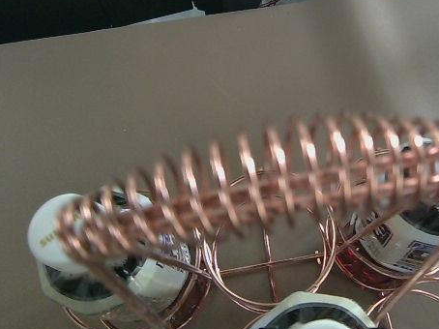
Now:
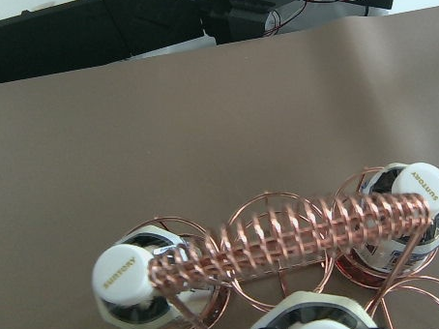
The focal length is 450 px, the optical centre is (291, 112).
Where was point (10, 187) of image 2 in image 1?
out of view
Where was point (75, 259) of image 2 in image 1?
out of view
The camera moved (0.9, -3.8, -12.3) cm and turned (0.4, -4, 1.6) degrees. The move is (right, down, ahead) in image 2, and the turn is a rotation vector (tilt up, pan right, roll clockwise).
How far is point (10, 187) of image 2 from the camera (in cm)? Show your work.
In image 1: out of view, so can't triangulate
Depth by eye ~ 55.6 cm
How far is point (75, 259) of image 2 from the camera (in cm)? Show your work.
In image 1: out of view, so can't triangulate
Depth by eye ~ 51.2 cm
